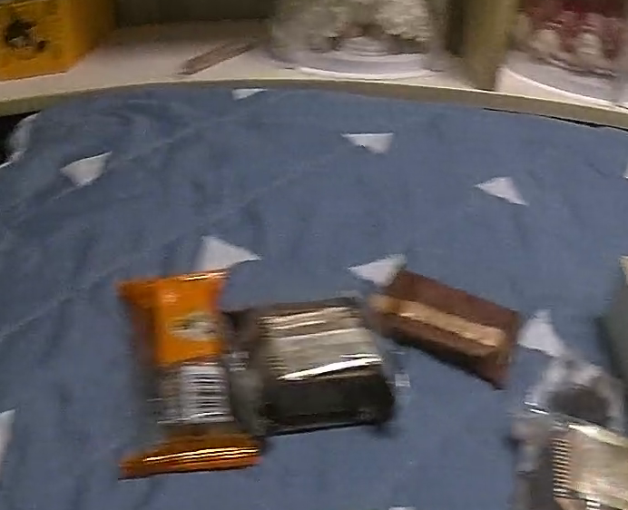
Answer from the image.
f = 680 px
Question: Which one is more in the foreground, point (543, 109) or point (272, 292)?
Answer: point (272, 292)

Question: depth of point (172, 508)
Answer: 28.0 cm

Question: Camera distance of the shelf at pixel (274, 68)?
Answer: 66.2 cm

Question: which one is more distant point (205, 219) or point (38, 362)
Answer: point (205, 219)

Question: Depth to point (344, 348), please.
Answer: 32.6 cm

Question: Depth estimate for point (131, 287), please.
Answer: 36.9 cm

